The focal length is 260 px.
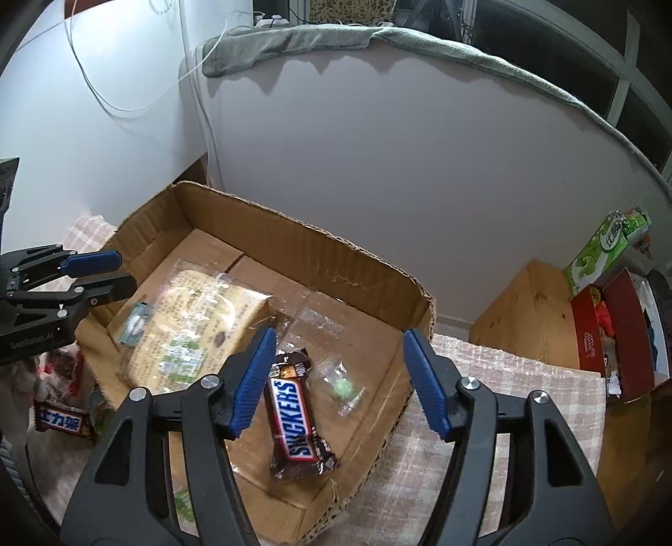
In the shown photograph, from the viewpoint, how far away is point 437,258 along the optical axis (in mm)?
689

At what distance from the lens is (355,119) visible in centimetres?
46.7

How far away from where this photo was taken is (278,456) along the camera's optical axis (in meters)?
0.119

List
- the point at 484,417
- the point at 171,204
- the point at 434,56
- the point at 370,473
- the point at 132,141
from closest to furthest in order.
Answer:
the point at 484,417 < the point at 370,473 < the point at 171,204 < the point at 434,56 < the point at 132,141

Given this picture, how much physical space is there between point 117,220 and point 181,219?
363mm

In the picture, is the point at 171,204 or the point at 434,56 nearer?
the point at 171,204

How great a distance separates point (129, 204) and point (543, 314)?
100.3cm

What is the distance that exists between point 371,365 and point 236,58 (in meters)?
0.617

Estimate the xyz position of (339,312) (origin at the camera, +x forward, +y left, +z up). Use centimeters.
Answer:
(19.8, -0.2, -3.6)

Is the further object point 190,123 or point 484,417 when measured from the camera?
point 190,123

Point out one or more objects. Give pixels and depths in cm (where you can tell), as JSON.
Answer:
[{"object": "green carton", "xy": [604, 248]}, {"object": "wrapped cake slice", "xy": [192, 319], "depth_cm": 15.3}, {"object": "shallow cardboard box", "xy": [294, 234], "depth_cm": 18.3}, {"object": "red box", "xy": [618, 331]}, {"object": "green sweet", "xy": [342, 386], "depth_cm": 16.6}]

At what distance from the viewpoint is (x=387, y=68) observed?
0.366 m

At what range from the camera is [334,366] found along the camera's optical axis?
0.572 feet

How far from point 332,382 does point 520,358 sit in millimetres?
166

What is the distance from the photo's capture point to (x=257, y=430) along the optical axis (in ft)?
0.463

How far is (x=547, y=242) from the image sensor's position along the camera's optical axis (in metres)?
0.512

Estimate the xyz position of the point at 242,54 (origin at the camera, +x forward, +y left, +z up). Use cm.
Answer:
(38.8, 20.1, 44.9)

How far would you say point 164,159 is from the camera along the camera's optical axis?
49.4cm
